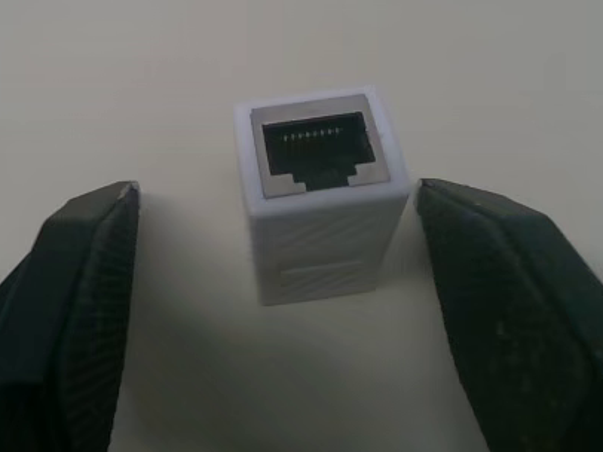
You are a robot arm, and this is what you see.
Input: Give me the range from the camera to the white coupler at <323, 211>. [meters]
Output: Approx. 0.081 meters
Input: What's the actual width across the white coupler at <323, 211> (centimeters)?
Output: Approx. 2.2 centimeters
